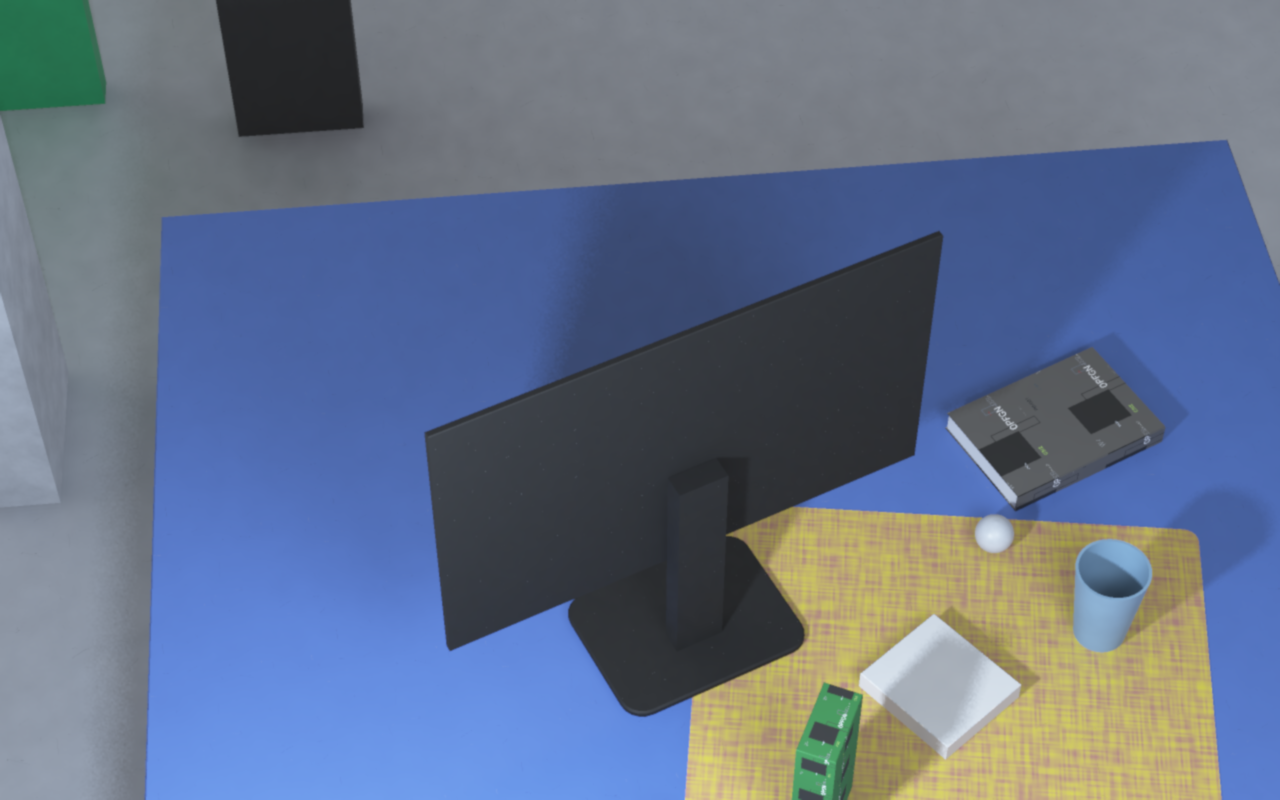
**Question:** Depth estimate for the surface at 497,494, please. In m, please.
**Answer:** Close to 2.38 metres.

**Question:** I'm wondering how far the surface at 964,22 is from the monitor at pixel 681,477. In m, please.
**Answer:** Approximately 2.23 metres.

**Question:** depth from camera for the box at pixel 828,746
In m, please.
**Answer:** Around 2.42 metres.

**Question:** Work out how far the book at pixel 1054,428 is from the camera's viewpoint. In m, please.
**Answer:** Approximately 2.87 metres.

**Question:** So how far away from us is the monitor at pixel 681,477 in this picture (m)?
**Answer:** Estimated at 2.50 metres.

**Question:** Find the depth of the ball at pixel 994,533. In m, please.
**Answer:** 2.75 metres from the camera.

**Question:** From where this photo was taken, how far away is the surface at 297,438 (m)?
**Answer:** It's roughly 2.89 metres from the lens.

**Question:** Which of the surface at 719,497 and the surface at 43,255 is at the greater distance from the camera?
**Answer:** That would be the surface at 43,255.

